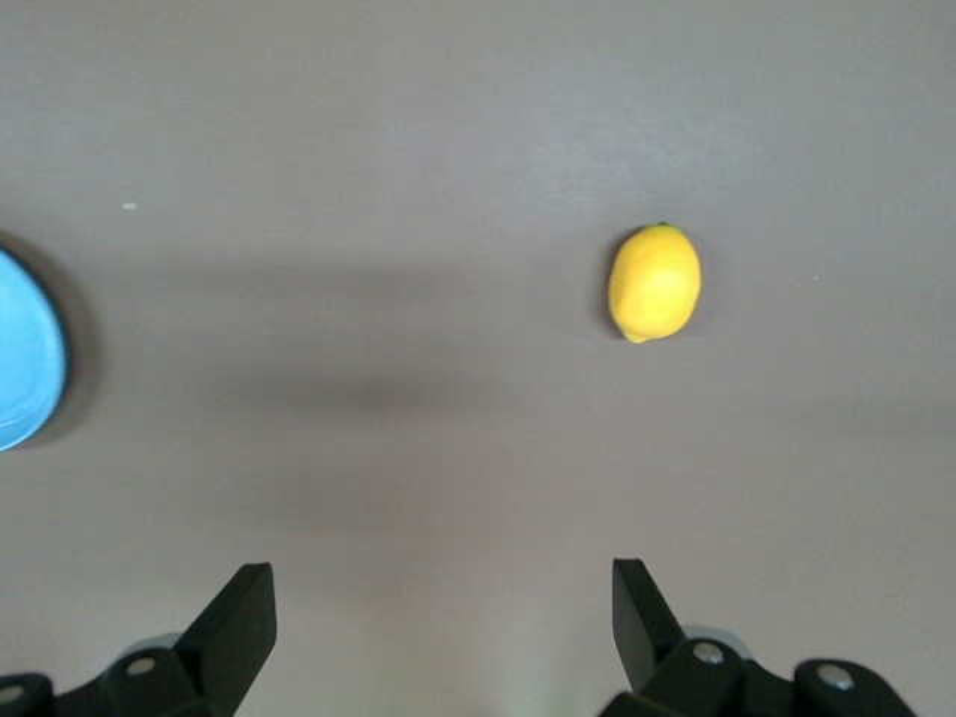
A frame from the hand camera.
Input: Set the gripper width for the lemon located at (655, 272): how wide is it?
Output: About 64 mm across.
